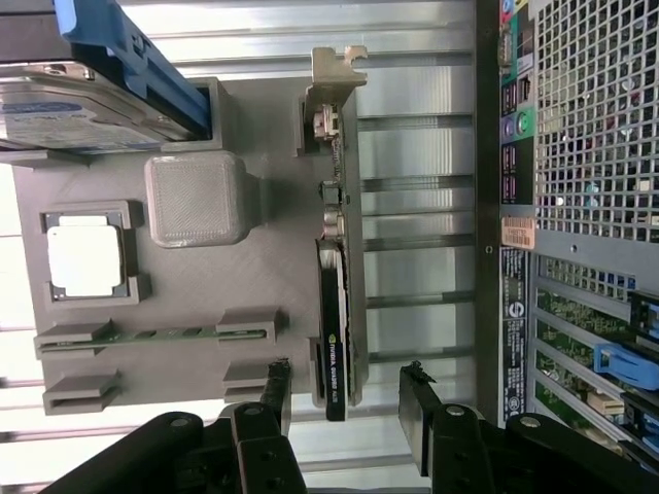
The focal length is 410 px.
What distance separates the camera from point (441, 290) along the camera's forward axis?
280 mm

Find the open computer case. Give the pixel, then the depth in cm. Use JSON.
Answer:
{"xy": [577, 134], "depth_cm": 18.1}

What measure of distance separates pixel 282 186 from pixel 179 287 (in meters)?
0.10

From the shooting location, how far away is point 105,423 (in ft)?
0.93

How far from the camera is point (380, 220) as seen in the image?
0.896 ft

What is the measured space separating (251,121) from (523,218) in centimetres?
17.4

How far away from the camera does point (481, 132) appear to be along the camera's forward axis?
9.86 inches

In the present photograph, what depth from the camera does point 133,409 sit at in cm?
28.0

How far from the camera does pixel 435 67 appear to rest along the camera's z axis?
0.26m

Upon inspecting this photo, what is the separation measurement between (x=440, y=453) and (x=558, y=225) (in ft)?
0.51

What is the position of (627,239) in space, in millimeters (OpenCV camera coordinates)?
(116, -5, 155)

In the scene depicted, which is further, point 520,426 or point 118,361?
point 118,361

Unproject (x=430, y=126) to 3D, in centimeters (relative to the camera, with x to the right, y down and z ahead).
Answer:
(6.7, -8.3, 26.6)

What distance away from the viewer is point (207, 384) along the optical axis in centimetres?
27.3

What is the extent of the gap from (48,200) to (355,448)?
0.27 m

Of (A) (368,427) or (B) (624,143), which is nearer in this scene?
(B) (624,143)

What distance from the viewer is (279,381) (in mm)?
134

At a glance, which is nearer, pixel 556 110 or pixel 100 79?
pixel 100 79
